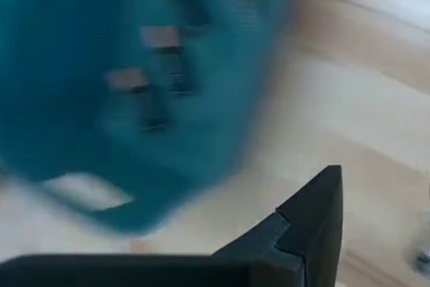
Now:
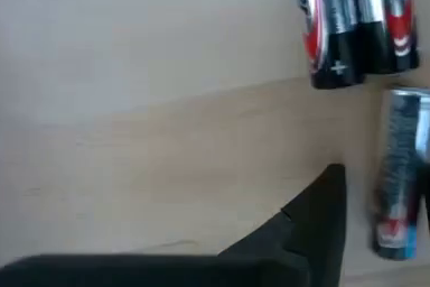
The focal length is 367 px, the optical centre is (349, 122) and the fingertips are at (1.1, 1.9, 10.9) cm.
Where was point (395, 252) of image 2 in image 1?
[425, 265]
